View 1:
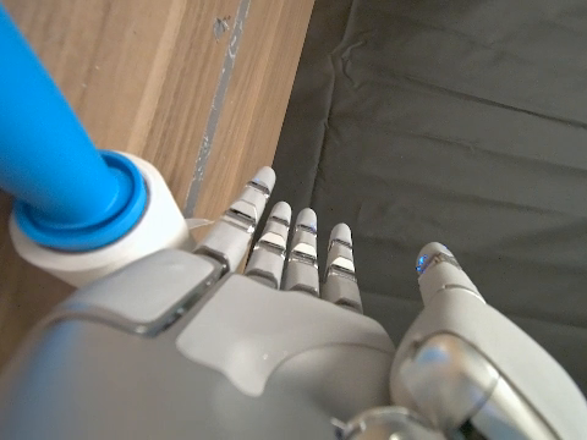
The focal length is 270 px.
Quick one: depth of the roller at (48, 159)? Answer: ~3.3 inches
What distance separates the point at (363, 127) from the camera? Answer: ~19.8 inches
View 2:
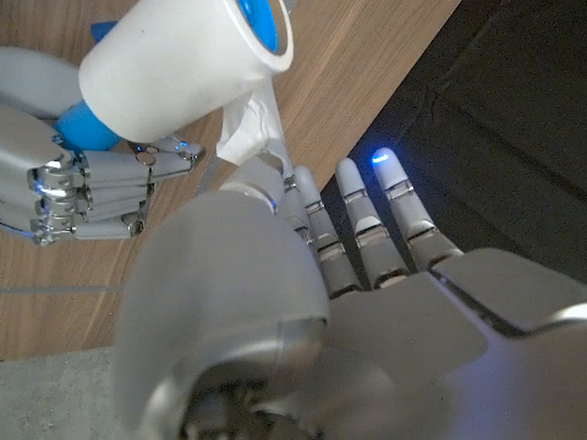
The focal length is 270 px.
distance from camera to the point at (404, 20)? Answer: ~16.6 inches
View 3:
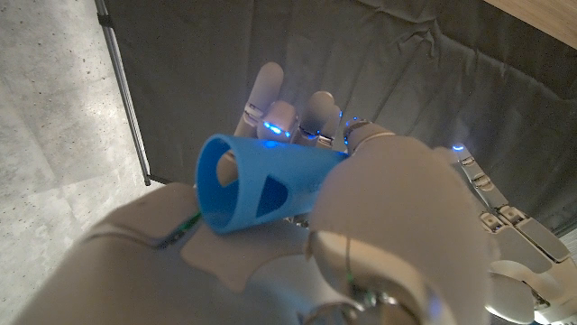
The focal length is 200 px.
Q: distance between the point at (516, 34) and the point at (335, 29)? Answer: ~14.9 inches
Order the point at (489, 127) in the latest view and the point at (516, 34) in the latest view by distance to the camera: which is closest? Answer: the point at (516, 34) in the latest view
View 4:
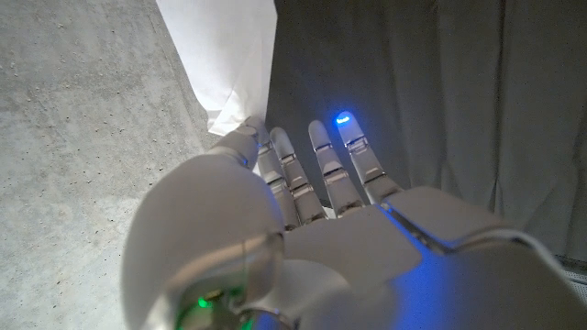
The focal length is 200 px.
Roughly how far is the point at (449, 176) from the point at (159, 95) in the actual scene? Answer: ~34.9 inches
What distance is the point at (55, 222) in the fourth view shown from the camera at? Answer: ~21.3 inches
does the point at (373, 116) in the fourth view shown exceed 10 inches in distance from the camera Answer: yes
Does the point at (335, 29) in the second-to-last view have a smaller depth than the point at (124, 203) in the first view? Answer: no
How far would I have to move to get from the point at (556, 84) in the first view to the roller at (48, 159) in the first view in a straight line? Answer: ~28.9 inches
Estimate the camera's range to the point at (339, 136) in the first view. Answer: ~19.9 inches
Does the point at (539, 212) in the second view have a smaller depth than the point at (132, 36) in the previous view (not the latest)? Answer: yes
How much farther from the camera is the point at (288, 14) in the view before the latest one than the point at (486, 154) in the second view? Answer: 3.4 inches
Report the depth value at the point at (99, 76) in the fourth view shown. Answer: ~23.2 inches
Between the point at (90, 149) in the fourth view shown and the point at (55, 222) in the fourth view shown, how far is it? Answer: ~7.7 inches
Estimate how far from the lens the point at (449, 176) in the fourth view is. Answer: ~18.2 inches
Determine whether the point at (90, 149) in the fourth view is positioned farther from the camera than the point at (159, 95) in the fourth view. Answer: no
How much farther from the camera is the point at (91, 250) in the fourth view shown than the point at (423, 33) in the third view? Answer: 6.0 inches
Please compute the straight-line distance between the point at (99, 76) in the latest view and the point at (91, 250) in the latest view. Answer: ~18.4 inches
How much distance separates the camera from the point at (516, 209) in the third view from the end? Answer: ~13.6 inches
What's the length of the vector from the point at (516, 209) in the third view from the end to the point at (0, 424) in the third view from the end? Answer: ~36.3 inches
